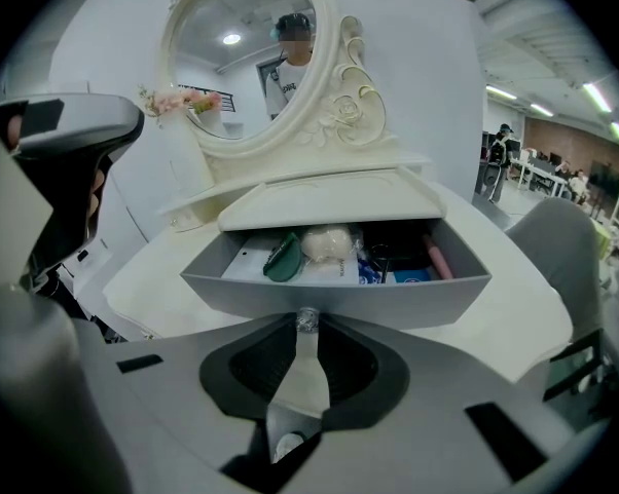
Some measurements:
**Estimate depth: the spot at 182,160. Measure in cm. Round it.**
It's roughly 31 cm from the lens.

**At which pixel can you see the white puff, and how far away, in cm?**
327,244, 14 cm

